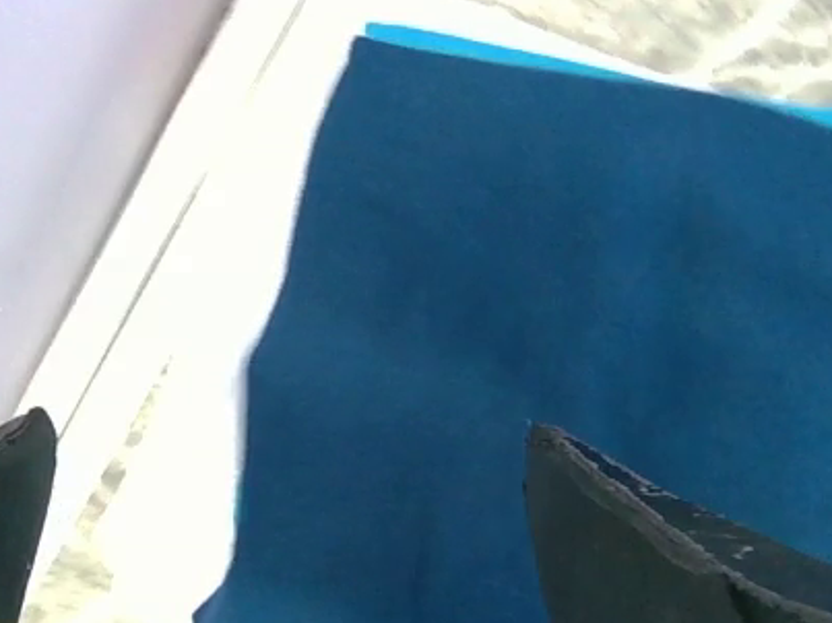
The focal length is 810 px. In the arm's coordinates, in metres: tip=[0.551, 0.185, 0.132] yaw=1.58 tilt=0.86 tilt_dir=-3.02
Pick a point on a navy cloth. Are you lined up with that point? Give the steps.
Navy cloth: at (725, 287)
Where the gripper would land if lowered straight down: (331, 404)
Offset right in the picture ≈ 0.097 m
Offset up in the picture ≈ 0.031 m
Picture right, in the arm's axes = (cos(yaw), sin(yaw)) = (cos(1.58), sin(1.58)) = (-0.009, 1.000)
Picture up, in the arm's axes = (-sin(yaw), cos(yaw)) = (-1.000, -0.009)
Move = offset right × picture right + offset up × picture up = 0.097 × (-0.009, 1.000) + 0.031 × (-1.000, -0.009) = (-0.032, 0.097) m
Target = tip + move = (0.551, 0.185) + (-0.032, 0.097) = (0.519, 0.282) m
Distance to move = √((-0.032)² + 0.097²) = 0.102 m
Lined up (within 0.02 m)? 0.102 ≥ 0.02, so no
